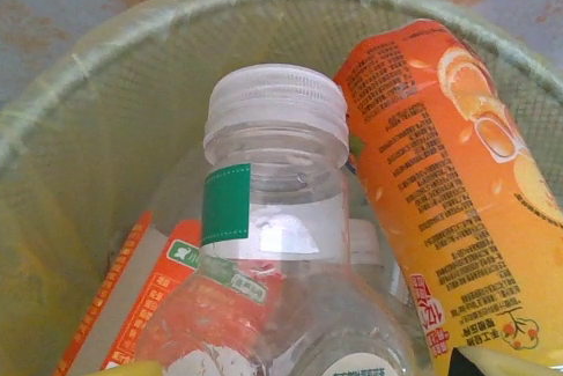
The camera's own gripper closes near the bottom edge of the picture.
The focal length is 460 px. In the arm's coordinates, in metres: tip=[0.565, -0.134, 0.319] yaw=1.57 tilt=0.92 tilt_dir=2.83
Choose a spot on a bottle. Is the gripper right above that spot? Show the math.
Bottle: at (286, 360)
Where the gripper would land: (292, 372)
Error right in the picture ≈ -0.002 m
Error up in the picture ≈ 0.002 m
Picture right, in the arm's axes = (cos(yaw), sin(yaw)) = (cos(1.57), sin(1.57)) = (0.001, 1.000)
Picture up, in the arm's axes = (-sin(yaw), cos(yaw)) = (-1.000, 0.001)
Move = error right × picture right + error up × picture up = -0.002 × (0.001, 1.000) + 0.002 × (-1.000, 0.001) = (-0.002, -0.002) m
New position = tip + move = (0.565, -0.134) + (-0.002, -0.002) = (0.563, -0.136) m
Length of the move = √((-0.002)² + (-0.002)²) = 0.003 m
Lined up (within 0.02 m)? 0.003 < 0.02, so yes
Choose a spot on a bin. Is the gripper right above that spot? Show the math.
Bin: at (36, 206)
Where the gripper would land: (292, 372)
Error right in the picture ≈ -0.065 m
Error up in the picture ≈ 0.044 m
Picture right, in the arm's axes = (cos(yaw), sin(yaw)) = (cos(1.57), sin(1.57)) = (0.001, 1.000)
Picture up, in the arm's axes = (-sin(yaw), cos(yaw)) = (-1.000, 0.001)
Move = error right × picture right + error up × picture up = -0.065 × (0.001, 1.000) + 0.044 × (-1.000, 0.001) = (-0.044, -0.065) m
New position = tip + move = (0.565, -0.134) + (-0.044, -0.065) = (0.521, -0.199) m
Length of the move = √((-0.044)² + (-0.065)²) = 0.078 m
Lined up (within 0.02 m)? 0.078 ≥ 0.02, so no
